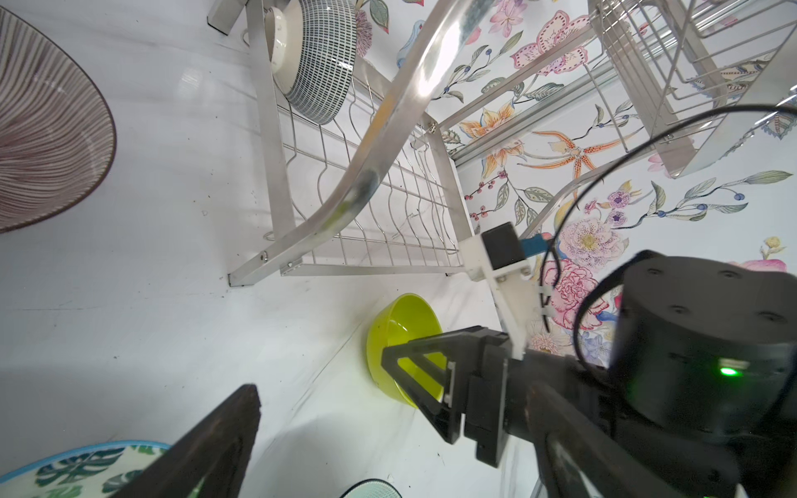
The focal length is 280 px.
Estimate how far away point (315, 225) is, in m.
0.164
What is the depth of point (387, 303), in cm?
37.3
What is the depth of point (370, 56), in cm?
51.6
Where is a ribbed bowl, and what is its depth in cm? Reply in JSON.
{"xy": [316, 94], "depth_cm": 25.8}
